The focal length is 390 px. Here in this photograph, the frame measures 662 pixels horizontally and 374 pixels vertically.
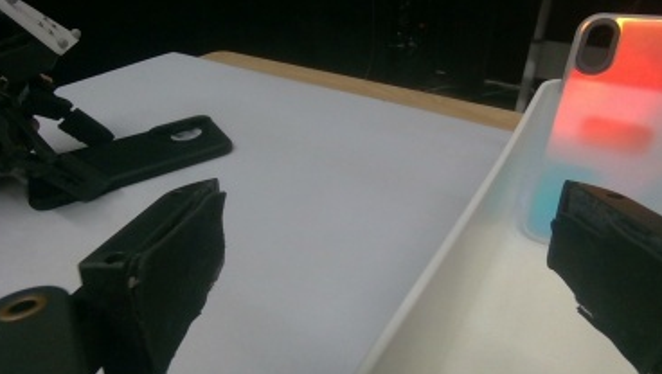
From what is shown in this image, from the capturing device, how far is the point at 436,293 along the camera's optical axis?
13.5 centimetres

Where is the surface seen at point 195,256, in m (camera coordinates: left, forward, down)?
(0.028, 0.082, 0.014)

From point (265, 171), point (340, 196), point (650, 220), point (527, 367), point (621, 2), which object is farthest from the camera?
point (621, 2)

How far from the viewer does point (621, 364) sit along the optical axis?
186 millimetres

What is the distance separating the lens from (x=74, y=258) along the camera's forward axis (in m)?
0.27

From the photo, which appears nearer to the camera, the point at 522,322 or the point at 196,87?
the point at 522,322

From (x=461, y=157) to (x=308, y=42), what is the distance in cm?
139.4

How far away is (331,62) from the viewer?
5.337ft

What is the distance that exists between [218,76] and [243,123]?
0.545 feet

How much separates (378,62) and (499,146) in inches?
52.78

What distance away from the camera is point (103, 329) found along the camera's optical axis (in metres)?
0.07

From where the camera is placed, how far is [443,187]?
31.5cm

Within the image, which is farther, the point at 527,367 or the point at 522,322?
the point at 522,322

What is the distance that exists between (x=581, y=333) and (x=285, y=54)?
1.62 m

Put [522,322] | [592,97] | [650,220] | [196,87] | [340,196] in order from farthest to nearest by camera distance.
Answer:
[196,87], [340,196], [592,97], [522,322], [650,220]

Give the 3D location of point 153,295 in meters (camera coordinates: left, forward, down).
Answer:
(0.030, 0.068, 0.018)

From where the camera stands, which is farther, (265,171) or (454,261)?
(265,171)

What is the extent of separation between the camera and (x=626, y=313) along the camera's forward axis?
72 millimetres

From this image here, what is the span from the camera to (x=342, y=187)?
32.0 cm

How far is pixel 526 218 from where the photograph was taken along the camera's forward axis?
0.26 m

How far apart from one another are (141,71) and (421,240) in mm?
502

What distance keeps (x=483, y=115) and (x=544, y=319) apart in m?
0.31

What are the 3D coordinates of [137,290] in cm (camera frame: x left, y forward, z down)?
(3.1, 6.3, 1.6)
